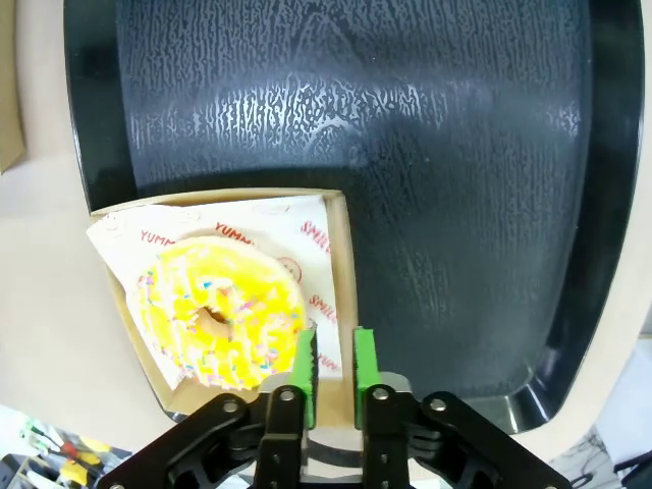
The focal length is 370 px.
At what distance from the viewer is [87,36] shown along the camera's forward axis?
13.8 centimetres

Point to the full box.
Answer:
(344, 255)

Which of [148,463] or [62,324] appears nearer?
[148,463]

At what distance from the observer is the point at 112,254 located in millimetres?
165

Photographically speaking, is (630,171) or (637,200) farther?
(637,200)

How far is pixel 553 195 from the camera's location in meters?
0.171

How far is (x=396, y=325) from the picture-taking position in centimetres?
21.3

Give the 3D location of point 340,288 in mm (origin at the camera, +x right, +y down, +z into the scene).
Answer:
(6, 17, 168)

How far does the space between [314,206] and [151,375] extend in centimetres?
15.4

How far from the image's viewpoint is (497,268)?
0.192m

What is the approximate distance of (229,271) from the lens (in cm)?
16.0

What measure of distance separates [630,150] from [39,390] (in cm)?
55.0

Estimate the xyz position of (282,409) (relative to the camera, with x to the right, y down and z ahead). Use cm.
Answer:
(-1.2, 4.2, 9.3)

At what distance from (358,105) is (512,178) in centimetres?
8.7

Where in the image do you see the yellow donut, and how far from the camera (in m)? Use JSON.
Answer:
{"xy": [219, 311], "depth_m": 0.172}

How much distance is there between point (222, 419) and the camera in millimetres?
90

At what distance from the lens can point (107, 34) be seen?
0.482 feet

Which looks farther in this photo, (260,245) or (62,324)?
(62,324)

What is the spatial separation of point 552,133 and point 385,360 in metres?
0.165
